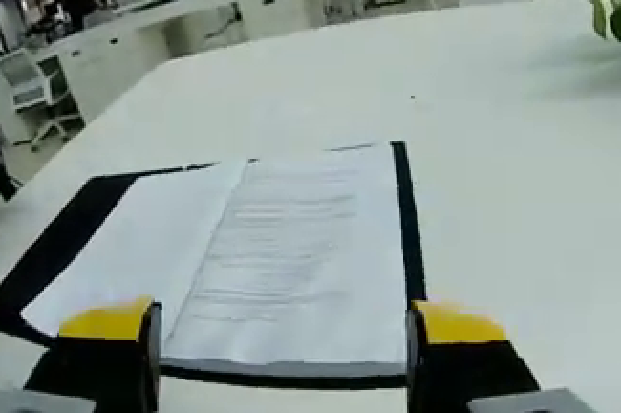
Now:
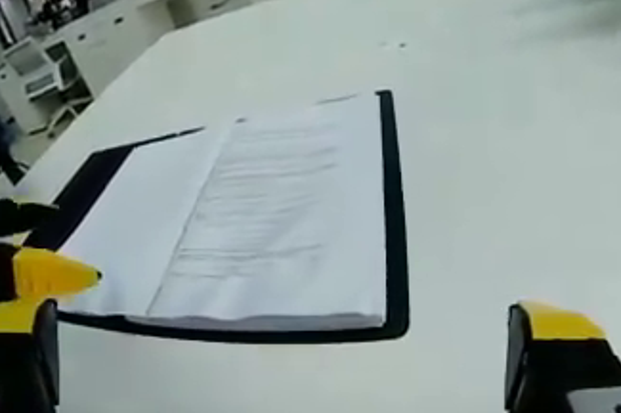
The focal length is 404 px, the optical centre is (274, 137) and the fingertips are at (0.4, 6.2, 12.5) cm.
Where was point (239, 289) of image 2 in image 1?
[261, 333]
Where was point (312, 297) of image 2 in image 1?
[336, 344]
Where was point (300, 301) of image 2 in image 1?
[324, 348]
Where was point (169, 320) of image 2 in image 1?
[186, 361]
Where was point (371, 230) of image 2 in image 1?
[392, 280]
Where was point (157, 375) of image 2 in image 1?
out of view
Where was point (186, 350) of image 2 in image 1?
[203, 392]
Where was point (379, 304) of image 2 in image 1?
[400, 353]
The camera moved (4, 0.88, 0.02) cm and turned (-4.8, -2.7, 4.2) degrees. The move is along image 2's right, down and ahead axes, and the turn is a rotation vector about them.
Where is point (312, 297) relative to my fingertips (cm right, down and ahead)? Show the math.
Same point in image 1: (336, 344)
Lens distortion: too large to triangulate
Estimated depth: about 25.8 cm
Right of the camera: about 2.6 cm
Down from the camera: about 10.9 cm
From the fingertips = (right, down, depth) - fingertips = (2.6, 10.9, 25.8) - (0.4, 6.2, 12.5) = (2.2, 4.7, 13.3) cm
Would closing now pinch that exact spot? no
